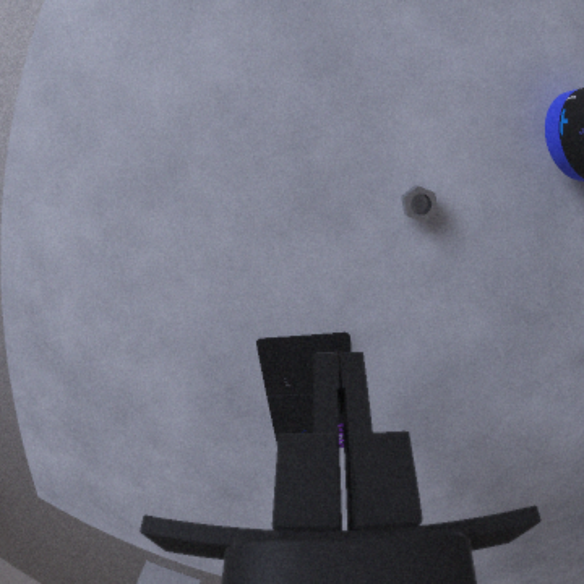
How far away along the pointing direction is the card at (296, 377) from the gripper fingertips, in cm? around 4.2 cm
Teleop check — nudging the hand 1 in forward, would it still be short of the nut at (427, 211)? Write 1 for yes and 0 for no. 1
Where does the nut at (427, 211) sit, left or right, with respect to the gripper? right
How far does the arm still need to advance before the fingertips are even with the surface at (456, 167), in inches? around 3.0 in
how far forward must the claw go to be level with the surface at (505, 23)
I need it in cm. around 10.2 cm
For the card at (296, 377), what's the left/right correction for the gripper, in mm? left: 19 mm
